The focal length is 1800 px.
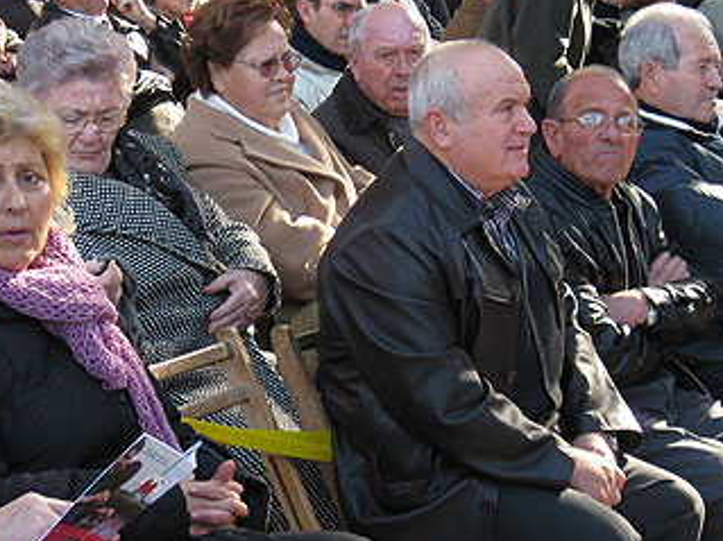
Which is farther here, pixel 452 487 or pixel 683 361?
pixel 683 361

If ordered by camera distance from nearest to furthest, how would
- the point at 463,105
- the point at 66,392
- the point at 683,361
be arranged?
the point at 66,392
the point at 463,105
the point at 683,361

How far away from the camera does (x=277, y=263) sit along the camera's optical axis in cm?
508

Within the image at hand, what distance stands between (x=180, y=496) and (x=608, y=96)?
1963mm

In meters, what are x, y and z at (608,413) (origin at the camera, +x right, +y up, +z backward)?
(0.59, -0.34, -4.35)

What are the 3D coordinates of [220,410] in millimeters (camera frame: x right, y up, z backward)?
(-326, -326, -4159)

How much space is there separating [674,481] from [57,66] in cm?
187

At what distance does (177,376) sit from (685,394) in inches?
58.2

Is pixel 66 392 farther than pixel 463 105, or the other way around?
pixel 463 105

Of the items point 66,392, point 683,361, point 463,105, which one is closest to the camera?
point 66,392

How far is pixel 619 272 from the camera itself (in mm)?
4823

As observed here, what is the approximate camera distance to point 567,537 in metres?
3.92

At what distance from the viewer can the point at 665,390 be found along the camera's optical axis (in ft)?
15.8

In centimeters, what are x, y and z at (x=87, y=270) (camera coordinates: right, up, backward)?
(-59, 0, -385)

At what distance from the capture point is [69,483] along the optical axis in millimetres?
3347

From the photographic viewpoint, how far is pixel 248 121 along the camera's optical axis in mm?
5292

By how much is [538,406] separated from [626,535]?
43 centimetres

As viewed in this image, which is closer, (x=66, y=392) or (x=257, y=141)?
(x=66, y=392)

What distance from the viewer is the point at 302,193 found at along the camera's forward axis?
5.27 metres

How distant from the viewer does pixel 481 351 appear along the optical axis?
13.5ft

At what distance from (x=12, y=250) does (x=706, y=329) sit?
2225mm

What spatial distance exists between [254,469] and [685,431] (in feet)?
4.03

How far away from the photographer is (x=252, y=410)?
4.18 metres
